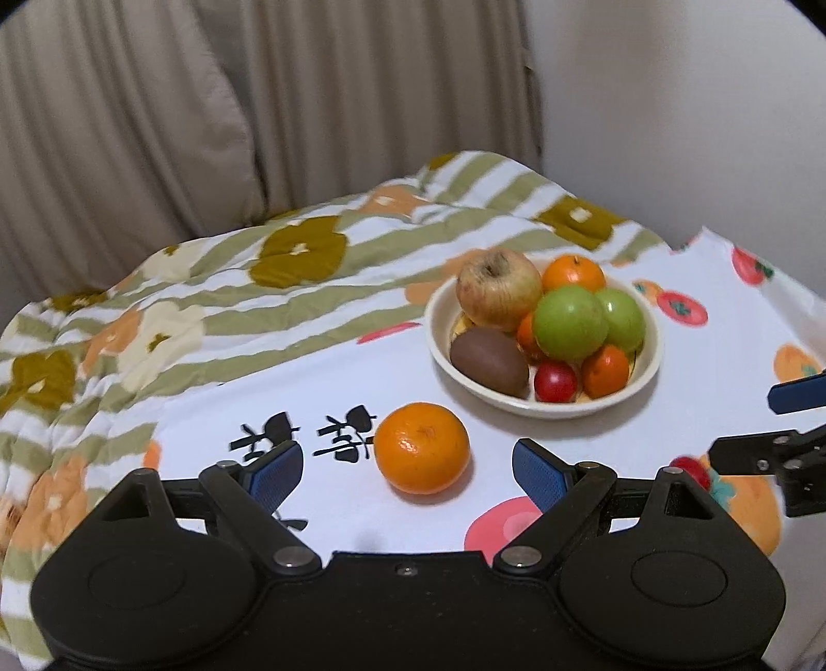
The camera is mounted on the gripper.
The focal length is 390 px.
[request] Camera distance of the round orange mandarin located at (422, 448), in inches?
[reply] Around 8.5in
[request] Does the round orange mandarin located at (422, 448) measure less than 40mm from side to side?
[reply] No
